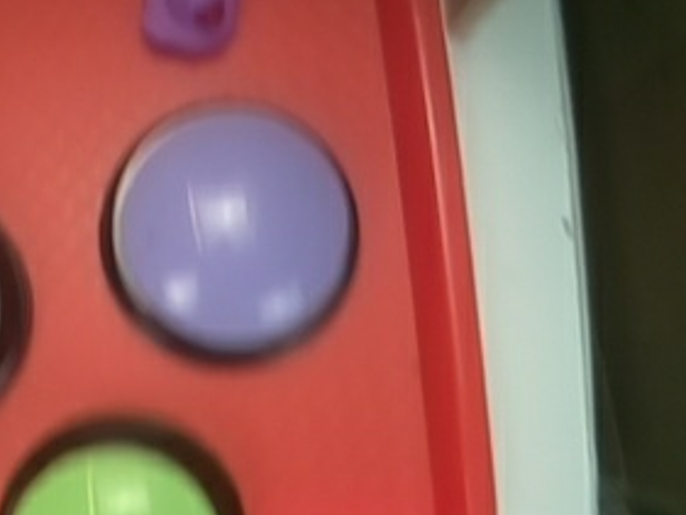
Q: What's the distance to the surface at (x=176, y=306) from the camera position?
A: 24.7 cm
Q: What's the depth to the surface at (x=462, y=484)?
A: 27.7 cm
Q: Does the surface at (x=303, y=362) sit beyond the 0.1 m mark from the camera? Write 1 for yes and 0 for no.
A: 1
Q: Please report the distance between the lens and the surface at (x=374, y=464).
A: 28.3 cm
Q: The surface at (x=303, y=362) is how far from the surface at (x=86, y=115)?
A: 11.4 cm
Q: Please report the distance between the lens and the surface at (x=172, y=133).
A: 25.2 cm
